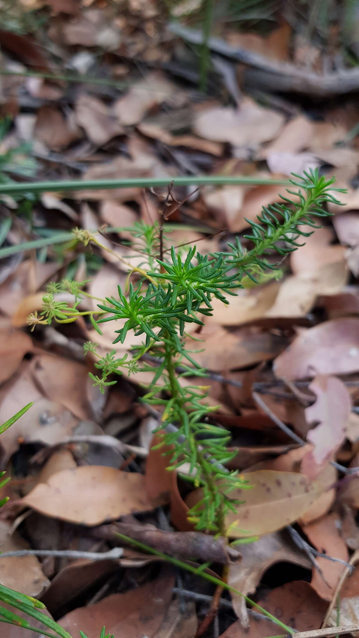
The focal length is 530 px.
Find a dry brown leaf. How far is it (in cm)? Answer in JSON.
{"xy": [268, 501], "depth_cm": 30.6}
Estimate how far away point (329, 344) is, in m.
0.371
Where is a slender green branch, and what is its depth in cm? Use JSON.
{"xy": [205, 577], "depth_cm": 27.6}
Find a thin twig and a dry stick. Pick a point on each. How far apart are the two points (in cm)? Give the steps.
Thin twig: at (94, 441), depth ≈ 33.7 cm
Dry stick: at (294, 434), depth ≈ 33.2 cm
Offset across the image ≈ 12.6 cm
Depth offset = 33.7 − 33.2 = 0.5 cm
Distance = √(offset across the image² + depth offset²) = √(12.6² + 0.5²) = 12.6 cm
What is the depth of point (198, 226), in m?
0.469
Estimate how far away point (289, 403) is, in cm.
35.2
